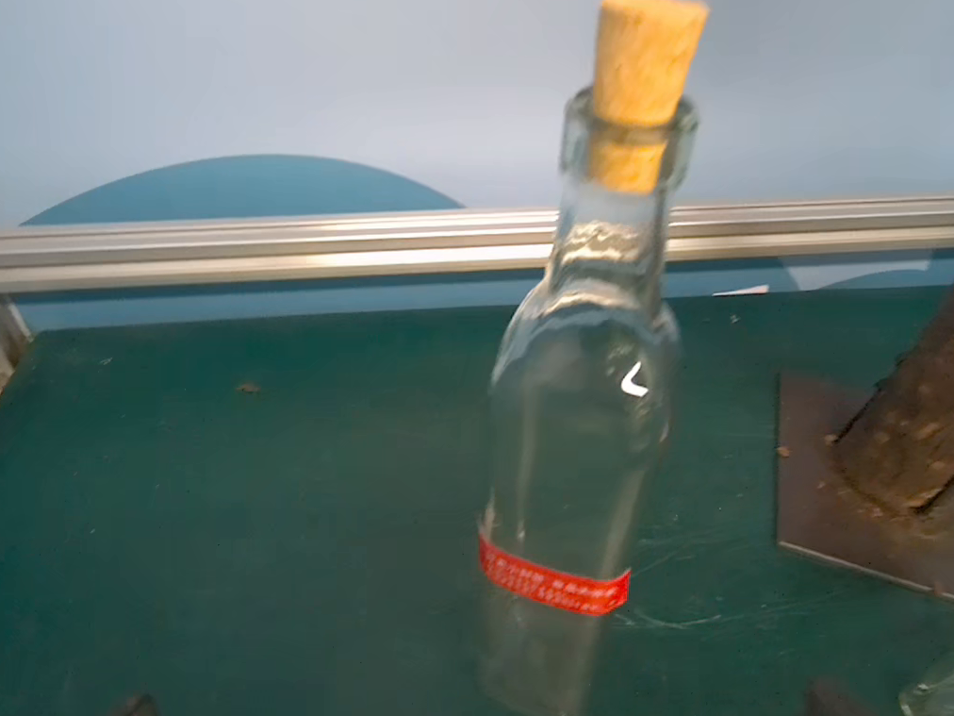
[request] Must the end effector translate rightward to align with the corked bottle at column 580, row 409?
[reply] Yes
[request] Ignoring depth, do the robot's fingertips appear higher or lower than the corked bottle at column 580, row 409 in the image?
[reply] Lower
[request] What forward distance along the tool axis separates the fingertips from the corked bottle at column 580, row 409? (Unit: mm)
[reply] Roughly 85 mm
